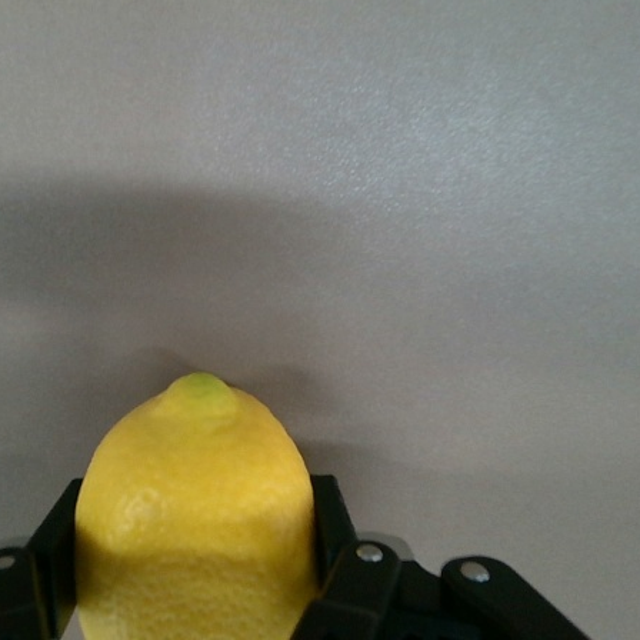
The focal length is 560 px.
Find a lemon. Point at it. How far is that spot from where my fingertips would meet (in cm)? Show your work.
Where the fingertips would meet: pixel (202, 500), depth ≈ 16.4 cm
Lemon: pixel (196, 522), depth ≈ 12.6 cm
Forward = object depth − fingertip depth = 12.6 − 16.4 = -3.8 cm
Right of the fingertips ≈ 0.1 cm
Down from the fingertips ≈ -0.9 cm
Straight-line distance = √(forward² + right² + down²) = √((-3.8)² + 0.1² + (-0.9)²) = 3.9 cm
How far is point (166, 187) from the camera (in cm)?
15.2
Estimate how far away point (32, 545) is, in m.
0.120
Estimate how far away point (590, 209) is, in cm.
14.9
